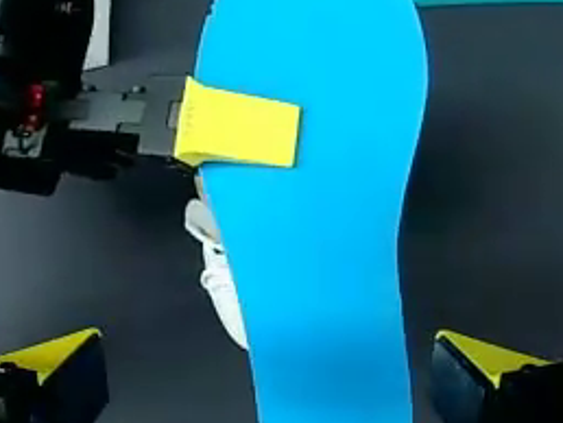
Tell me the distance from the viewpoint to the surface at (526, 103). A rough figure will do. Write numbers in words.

Four hundred eighty-two millimetres

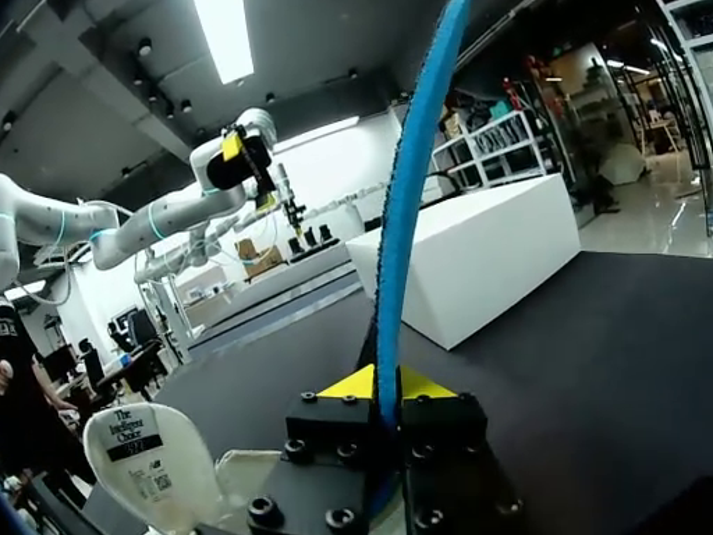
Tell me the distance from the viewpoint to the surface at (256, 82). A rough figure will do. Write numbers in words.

Three thousand five hundred twenty-one millimetres

